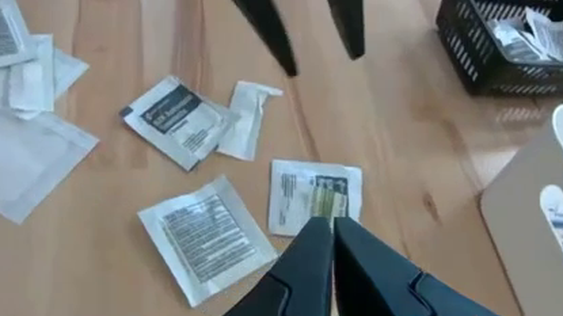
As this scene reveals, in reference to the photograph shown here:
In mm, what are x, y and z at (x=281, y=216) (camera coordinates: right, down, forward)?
(0, 33, 251)

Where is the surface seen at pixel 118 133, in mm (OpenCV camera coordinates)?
(-93, -14, 258)

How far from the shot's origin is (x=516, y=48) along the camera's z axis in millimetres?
336

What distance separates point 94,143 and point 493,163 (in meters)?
0.264

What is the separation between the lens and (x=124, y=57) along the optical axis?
290 mm

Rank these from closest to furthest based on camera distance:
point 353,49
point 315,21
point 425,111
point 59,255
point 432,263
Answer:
point 353,49 → point 59,255 → point 432,263 → point 425,111 → point 315,21

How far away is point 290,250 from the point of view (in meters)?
0.085

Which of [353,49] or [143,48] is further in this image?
[143,48]

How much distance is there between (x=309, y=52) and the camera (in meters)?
0.332

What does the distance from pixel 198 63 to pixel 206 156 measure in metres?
0.075

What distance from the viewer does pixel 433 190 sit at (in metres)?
0.287

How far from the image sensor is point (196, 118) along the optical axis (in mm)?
273

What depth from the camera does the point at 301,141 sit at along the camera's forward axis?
0.285 meters

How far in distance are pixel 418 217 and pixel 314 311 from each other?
0.226 metres

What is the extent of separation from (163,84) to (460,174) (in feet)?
0.678

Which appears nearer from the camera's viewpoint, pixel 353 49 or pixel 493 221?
pixel 353 49

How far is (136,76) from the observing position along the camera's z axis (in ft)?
0.931

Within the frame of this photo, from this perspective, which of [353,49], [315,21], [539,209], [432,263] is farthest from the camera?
[315,21]

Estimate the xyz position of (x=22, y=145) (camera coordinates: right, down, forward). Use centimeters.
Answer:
(-13.9, -0.6, 24.1)

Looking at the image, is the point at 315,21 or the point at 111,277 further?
the point at 315,21

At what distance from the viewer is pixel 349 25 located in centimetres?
14.1

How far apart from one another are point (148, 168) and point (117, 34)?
0.107 meters

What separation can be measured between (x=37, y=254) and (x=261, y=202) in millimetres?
114
